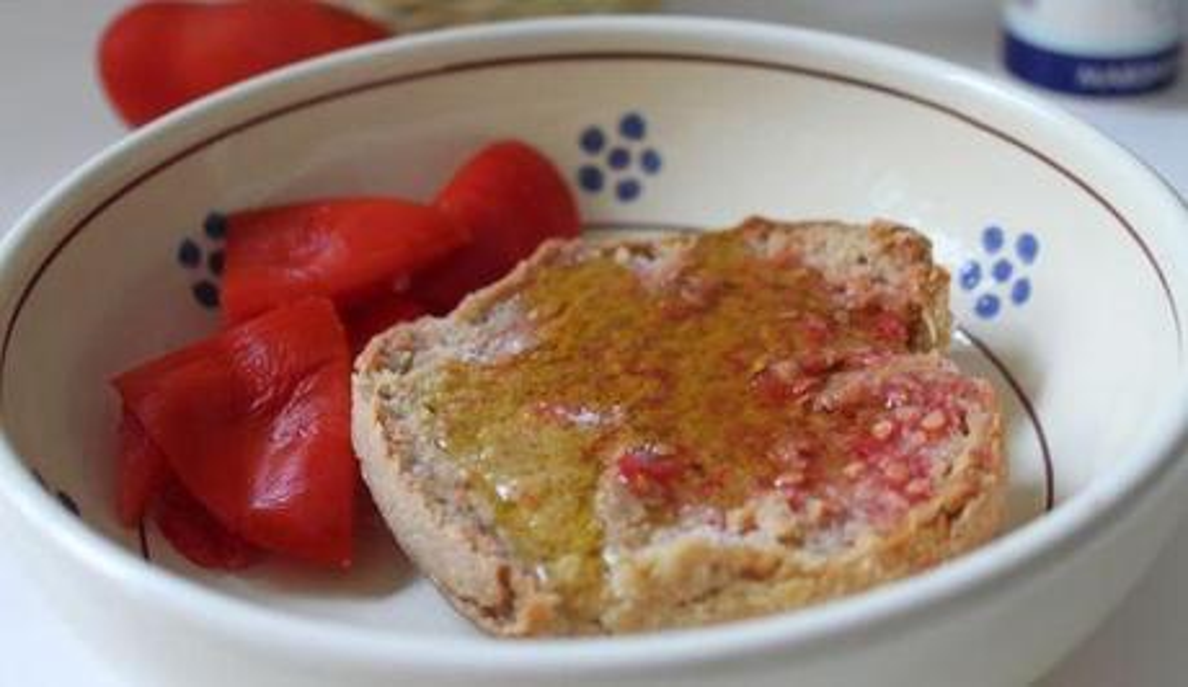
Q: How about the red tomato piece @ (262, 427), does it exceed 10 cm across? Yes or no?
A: no
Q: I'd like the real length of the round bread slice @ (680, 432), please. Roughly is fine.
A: 10 cm
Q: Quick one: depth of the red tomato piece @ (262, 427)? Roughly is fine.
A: 49 cm
